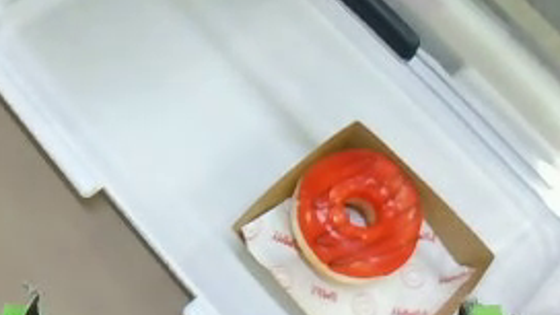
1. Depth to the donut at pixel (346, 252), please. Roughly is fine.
It's about 49 cm away.
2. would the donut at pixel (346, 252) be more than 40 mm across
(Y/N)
Y
